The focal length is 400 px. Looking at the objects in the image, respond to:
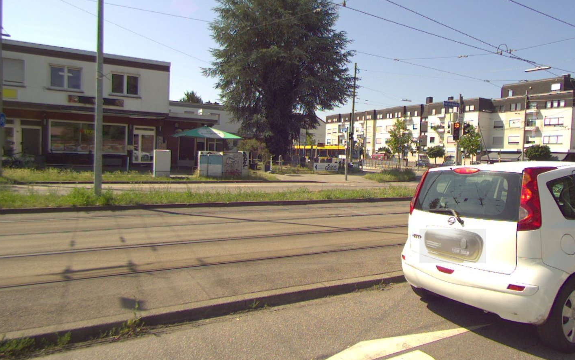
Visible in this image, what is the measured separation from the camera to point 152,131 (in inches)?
1141

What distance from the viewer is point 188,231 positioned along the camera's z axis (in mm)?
7391

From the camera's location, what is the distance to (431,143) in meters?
75.4

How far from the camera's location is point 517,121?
65737 mm

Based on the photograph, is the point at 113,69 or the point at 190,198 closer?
the point at 190,198

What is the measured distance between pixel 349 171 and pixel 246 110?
14094 millimetres

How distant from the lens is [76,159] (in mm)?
26687

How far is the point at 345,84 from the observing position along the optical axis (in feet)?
133

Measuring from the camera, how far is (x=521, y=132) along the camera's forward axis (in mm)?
58994

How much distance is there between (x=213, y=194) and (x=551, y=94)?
68122 mm

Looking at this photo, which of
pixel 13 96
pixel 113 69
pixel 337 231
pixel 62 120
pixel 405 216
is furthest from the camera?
pixel 62 120

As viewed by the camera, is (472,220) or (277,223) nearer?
(472,220)

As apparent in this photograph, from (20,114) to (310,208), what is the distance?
22636 mm

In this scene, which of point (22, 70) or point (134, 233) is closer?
point (134, 233)

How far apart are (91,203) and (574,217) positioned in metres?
9.47

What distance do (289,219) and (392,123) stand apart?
235 feet

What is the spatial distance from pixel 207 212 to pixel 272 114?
1128 inches

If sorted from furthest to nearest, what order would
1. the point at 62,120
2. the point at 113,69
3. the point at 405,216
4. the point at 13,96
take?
the point at 62,120 → the point at 113,69 → the point at 13,96 → the point at 405,216

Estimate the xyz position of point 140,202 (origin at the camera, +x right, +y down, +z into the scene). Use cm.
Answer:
(-363, 54, 1010)

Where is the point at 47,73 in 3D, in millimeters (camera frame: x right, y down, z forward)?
(-14100, -6020, 24043)

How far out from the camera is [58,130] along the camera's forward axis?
30.3m

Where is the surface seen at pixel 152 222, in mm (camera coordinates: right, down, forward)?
(-2701, 810, 8175)

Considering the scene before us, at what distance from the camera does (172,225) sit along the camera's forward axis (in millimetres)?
7940
